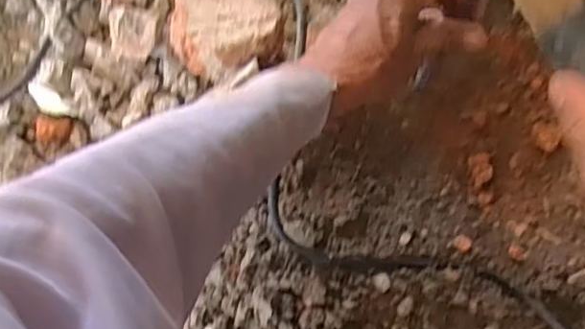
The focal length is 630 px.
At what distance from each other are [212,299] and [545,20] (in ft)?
0.978

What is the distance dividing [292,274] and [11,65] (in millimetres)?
318

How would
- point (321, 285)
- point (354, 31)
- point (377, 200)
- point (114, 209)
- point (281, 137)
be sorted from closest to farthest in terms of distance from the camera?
point (114, 209) → point (281, 137) → point (354, 31) → point (321, 285) → point (377, 200)

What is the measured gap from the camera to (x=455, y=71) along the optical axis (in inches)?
22.55

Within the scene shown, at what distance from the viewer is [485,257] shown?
1.692 ft

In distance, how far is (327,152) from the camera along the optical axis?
0.514 metres

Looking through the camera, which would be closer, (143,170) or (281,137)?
(143,170)

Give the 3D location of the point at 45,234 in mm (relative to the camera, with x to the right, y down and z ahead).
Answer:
(-90, 26, 228)

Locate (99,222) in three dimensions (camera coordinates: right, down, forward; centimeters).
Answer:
(-7.6, 2.3, 24.5)

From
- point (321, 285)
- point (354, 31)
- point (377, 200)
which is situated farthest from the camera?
point (377, 200)

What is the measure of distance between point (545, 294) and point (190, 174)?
343 millimetres

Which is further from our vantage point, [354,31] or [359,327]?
[359,327]

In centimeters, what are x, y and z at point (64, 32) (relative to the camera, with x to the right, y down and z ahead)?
(-19.2, -11.1, 52.7)

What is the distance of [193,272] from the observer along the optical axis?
0.298 m

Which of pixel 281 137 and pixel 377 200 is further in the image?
pixel 377 200

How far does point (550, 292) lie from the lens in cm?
50.6

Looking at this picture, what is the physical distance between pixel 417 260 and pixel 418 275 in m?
0.014

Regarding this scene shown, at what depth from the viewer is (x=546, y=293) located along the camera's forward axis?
1.659ft

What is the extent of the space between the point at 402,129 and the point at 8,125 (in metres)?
0.340

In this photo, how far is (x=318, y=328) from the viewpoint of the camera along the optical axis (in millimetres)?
447

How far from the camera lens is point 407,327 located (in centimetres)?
46.1

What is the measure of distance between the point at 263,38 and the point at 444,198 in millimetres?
203

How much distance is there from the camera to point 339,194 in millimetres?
500
